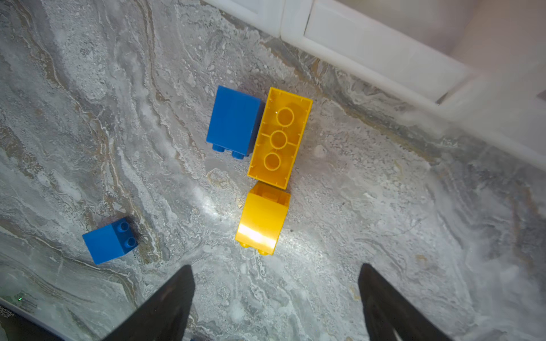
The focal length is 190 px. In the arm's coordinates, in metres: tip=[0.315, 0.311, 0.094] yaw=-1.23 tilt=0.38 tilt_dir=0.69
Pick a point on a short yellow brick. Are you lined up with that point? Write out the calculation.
Short yellow brick: at (262, 218)
Spot straight below the gripper: (283, 232)
Error right in the picture ≈ -0.016 m
Error up in the picture ≈ 0.009 m
Picture right, in the arm's axes = (cos(yaw), sin(yaw)) = (cos(-1.23), sin(-1.23)) = (0.334, -0.942)
Picture up, in the arm's axes = (-sin(yaw), cos(yaw)) = (0.942, 0.334)
Move = error right × picture right + error up × picture up = -0.016 × (0.334, -0.942) + 0.009 × (0.942, 0.334) = (0.003, 0.018) m
New position = tip + move = (0.315, 0.311) + (0.003, 0.018) = (0.318, 0.329) m
Length of the move = √(0.003² + 0.018²) = 0.018 m
Lined up (within 0.02 m)? 0.018 < 0.02, so yes
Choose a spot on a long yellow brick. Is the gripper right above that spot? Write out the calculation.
Long yellow brick: at (279, 139)
Spot straight below the gripper: (283, 232)
Error right in the picture ≈ -0.005 m
Error up in the picture ≈ 0.064 m
Picture right, in the arm's axes = (cos(yaw), sin(yaw)) = (cos(-1.23), sin(-1.23)) = (0.334, -0.942)
Picture up, in the arm's axes = (-sin(yaw), cos(yaw)) = (0.942, 0.334)
Move = error right × picture right + error up × picture up = -0.005 × (0.334, -0.942) + 0.064 × (0.942, 0.334) = (0.059, 0.026) m
New position = tip + move = (0.315, 0.311) + (0.059, 0.026) = (0.374, 0.337) m
Length of the move = √(0.059² + 0.026²) = 0.064 m
Lined up (within 0.02 m)? 0.064 ≥ 0.02, so no
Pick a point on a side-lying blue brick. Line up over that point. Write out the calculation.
Side-lying blue brick: at (233, 121)
Spot straight below the gripper: (283, 232)
Error right in the picture ≈ -0.037 m
Error up in the picture ≈ 0.076 m
Picture right, in the arm's axes = (cos(yaw), sin(yaw)) = (cos(-1.23), sin(-1.23)) = (0.334, -0.942)
Picture up, in the arm's axes = (-sin(yaw), cos(yaw)) = (0.942, 0.334)
Move = error right × picture right + error up × picture up = -0.037 × (0.334, -0.942) + 0.076 × (0.942, 0.334) = (0.059, 0.060) m
New position = tip + move = (0.315, 0.311) + (0.059, 0.060) = (0.374, 0.371) m
Length of the move = √(0.059² + 0.060²) = 0.084 m
Lined up before moving (within 0.02 m)? 0.084 ≥ 0.02, so no
